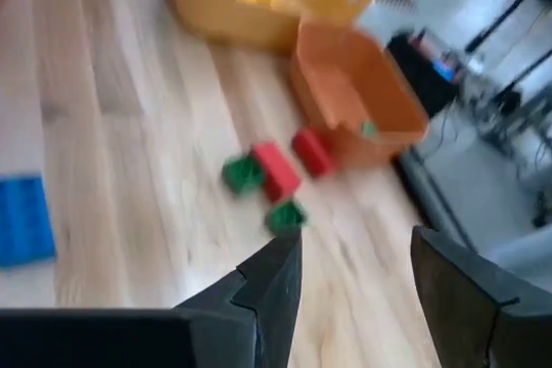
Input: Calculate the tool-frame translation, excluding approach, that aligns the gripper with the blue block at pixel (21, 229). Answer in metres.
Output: The gripper should go 0.219 m left and 0.052 m down.
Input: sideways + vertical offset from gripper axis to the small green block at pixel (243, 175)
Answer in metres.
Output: You'd move 0.093 m left and 0.053 m down.
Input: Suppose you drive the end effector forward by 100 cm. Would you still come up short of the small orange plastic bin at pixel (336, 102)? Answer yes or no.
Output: no
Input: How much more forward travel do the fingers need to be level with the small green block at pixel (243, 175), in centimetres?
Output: 22.4 cm forward.
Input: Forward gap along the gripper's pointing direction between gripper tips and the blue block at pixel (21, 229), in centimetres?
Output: Estimated 10.4 cm.
